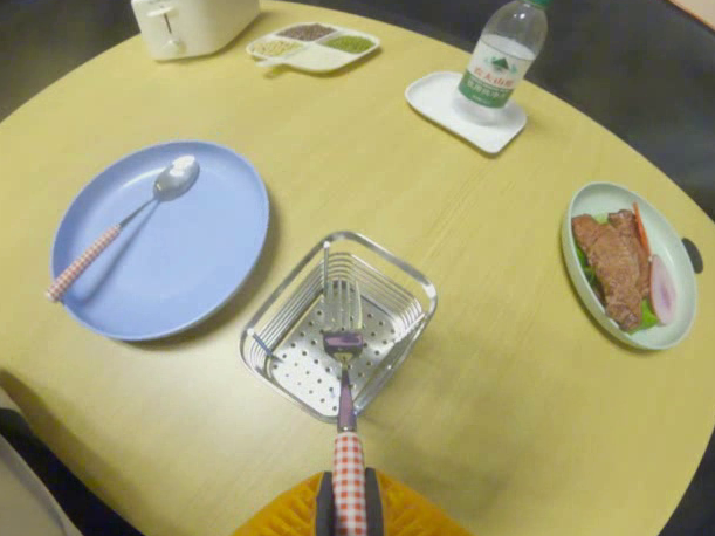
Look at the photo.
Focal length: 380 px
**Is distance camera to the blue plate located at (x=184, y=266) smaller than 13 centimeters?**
no

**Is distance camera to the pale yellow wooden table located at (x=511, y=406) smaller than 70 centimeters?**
yes

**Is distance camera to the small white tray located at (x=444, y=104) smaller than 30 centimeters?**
no

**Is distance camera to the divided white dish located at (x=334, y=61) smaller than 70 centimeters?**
yes

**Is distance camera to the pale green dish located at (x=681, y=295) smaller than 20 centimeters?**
no

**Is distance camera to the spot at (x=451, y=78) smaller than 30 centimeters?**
no

